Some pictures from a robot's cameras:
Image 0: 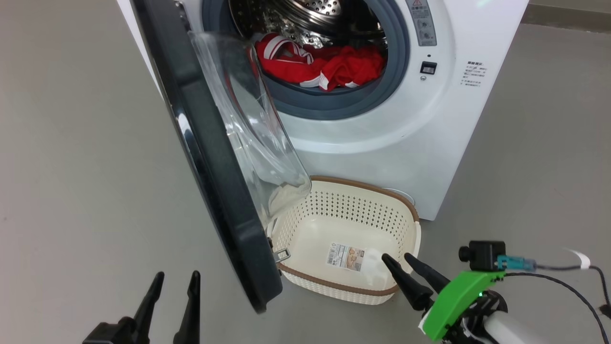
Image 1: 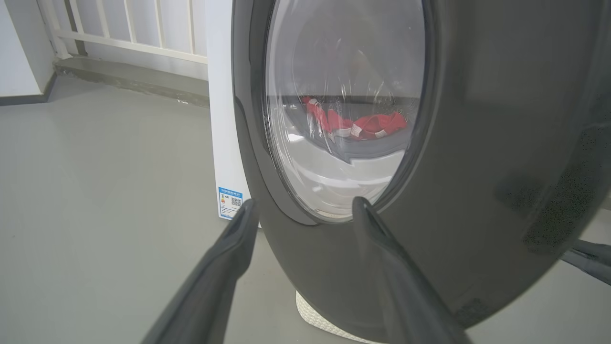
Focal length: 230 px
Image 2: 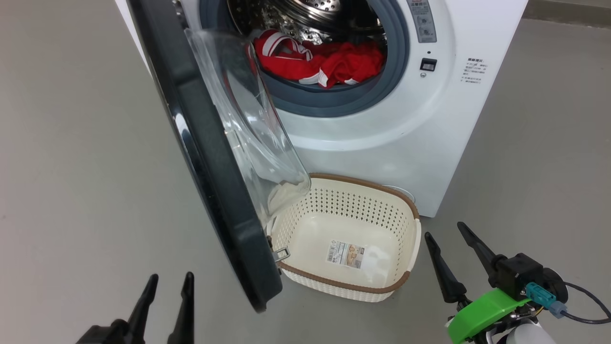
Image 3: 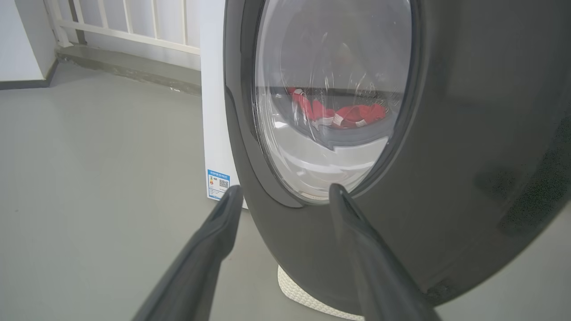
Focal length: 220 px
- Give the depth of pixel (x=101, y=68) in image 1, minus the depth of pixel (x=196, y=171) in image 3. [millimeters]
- 427 mm.
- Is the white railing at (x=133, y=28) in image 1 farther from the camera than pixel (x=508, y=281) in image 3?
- Yes.
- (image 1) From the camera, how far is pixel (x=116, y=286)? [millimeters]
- Approximately 520 mm.
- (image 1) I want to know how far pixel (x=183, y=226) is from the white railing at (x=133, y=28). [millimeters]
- Approximately 1172 mm.
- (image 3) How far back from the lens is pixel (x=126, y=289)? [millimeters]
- Approximately 478 mm.
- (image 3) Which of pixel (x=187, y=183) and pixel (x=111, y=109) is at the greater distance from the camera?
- Pixel (x=111, y=109).
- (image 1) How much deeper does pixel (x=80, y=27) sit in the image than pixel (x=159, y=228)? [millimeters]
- Approximately 501 mm.
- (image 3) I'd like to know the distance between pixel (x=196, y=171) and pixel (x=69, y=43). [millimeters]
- Approximately 1388 mm.
